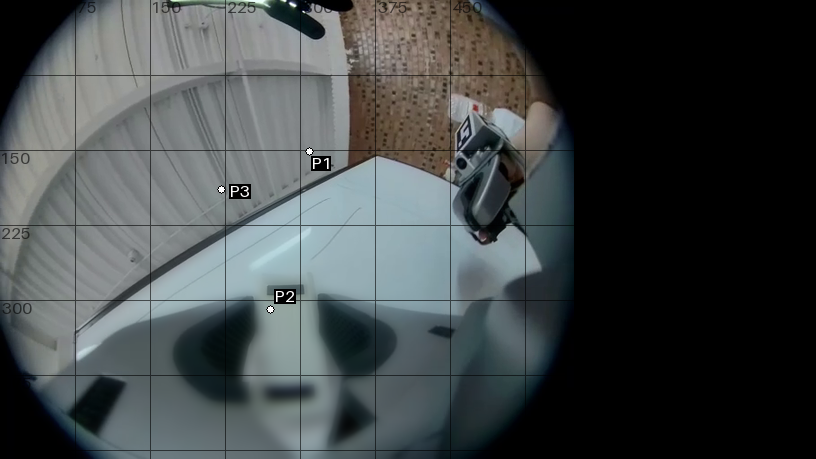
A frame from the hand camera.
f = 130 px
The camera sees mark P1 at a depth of 2.11 metres.
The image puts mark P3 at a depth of 1.47 metres.
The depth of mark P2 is 0.10 metres.
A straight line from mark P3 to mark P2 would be 1.65 metres long.
